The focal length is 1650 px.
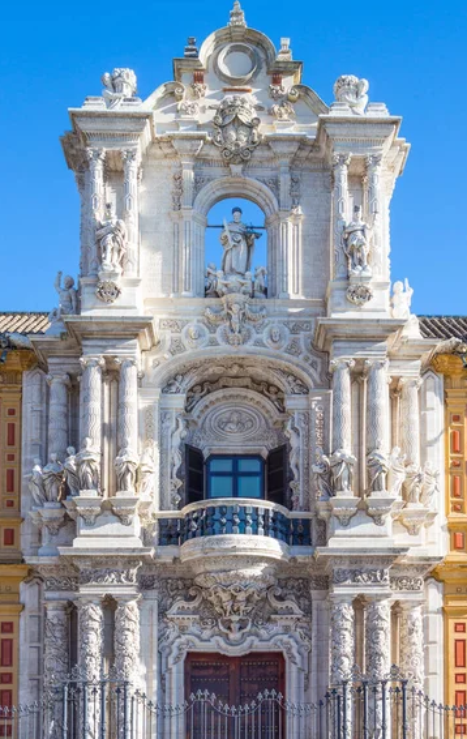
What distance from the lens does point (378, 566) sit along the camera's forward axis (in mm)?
32672

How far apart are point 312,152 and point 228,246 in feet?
9.03

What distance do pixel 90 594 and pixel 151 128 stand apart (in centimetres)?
996

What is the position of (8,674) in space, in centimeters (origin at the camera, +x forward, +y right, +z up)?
(3376, -459, -622)

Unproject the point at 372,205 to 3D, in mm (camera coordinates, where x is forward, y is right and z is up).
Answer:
(34795, 2920, 3441)

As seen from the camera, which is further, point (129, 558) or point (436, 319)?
point (436, 319)

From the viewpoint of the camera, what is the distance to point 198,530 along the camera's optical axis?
3321 cm

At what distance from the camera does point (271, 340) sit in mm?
34690

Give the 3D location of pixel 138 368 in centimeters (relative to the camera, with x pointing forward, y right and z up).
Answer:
(3400, -194, 1)

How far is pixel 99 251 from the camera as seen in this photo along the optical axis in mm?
34291

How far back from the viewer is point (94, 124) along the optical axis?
34.7 meters

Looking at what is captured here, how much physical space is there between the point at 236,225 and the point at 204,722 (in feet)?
34.4

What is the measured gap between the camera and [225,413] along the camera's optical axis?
3556 cm

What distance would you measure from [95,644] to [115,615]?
0.75 metres

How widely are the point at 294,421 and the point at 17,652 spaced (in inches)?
292

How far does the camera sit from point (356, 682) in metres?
32.3

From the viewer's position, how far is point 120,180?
35.4 meters

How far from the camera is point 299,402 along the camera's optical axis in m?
34.6

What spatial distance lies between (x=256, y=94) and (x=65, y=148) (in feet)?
14.2
